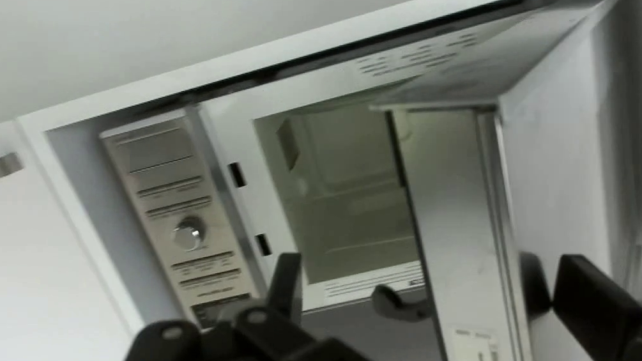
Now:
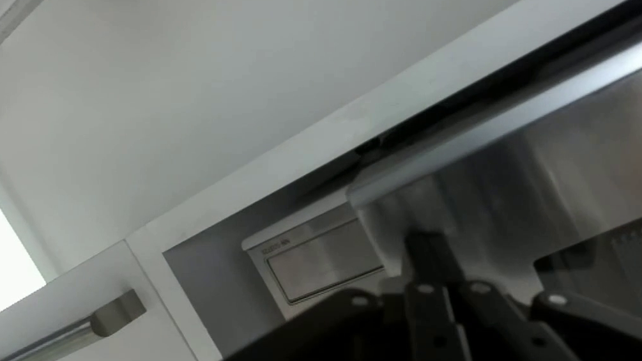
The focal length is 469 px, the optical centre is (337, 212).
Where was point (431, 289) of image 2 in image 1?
on the gripper
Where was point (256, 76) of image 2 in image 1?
[98, 3]
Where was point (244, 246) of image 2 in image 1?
[102, 135]
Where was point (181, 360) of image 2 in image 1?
[47, 202]
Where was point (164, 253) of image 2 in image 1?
[45, 132]
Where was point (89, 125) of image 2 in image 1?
out of view
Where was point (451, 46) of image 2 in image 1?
[232, 54]
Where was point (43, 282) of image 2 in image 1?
out of view
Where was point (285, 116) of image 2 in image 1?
[122, 44]
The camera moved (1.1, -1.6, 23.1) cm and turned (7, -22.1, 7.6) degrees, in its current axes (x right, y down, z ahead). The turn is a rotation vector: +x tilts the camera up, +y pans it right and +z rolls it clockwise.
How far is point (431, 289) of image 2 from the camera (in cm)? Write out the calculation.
Same point in image 1: it moves with the camera, so can't triangulate
Depth by eye ≈ 12.7 cm
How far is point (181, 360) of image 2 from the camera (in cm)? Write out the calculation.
Same point in image 1: (47, 202)
Lens distortion: small
Without the rotation = (47, 202) rotated by (-7, 22.1, -7.6) degrees = (260, 280)
Shift in y = 280 - 360 = -80 px
Pixels from centre = 280 - 212 = 68 px
Depth = (focal length × move down - pixels from centre × move ahead) / shift = (469 × (-1.6) - 68 × 23.1) / (-80) = (-750.4 - 1570.8) / (-80) = -2321.2 / (-80) = 29.0 cm
